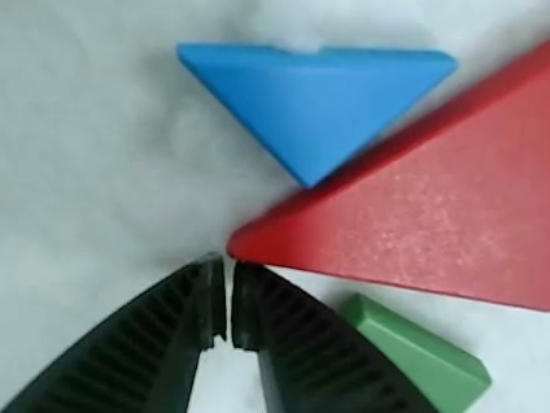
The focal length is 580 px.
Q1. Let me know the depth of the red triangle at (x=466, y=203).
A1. It's 112 millimeters away.

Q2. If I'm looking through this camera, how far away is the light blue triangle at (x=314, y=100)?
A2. Somewhere near 101 millimeters.

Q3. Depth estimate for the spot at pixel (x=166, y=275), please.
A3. I'd say 124 millimeters.

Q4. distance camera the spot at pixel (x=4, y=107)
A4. It's roughly 108 millimeters from the lens.

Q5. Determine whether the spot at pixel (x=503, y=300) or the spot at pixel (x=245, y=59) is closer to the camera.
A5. That would be the spot at pixel (x=245, y=59).

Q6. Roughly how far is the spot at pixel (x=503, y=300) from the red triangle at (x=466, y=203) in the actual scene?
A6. Best guess: 24 millimeters.

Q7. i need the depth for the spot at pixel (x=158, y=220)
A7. 119 millimeters, roughly.

